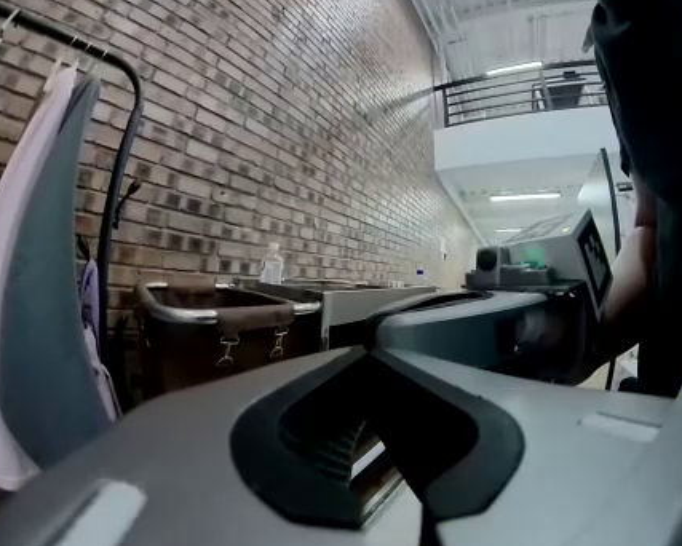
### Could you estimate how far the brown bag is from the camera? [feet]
1.2 ft

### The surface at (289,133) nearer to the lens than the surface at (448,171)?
yes

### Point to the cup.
I can't see the cup here.

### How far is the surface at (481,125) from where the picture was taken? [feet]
7.6 ft

